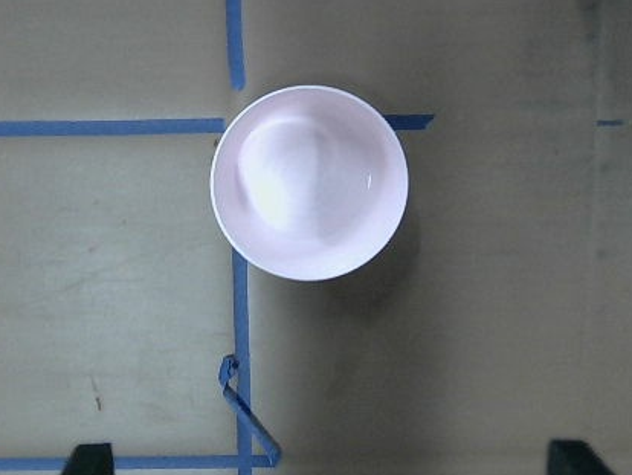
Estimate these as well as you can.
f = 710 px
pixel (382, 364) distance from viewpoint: 0.499 m.
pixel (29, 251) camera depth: 0.471 m.
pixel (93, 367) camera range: 0.489 m.
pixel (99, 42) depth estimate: 0.445 m.
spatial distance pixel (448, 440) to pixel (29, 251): 0.318 m.
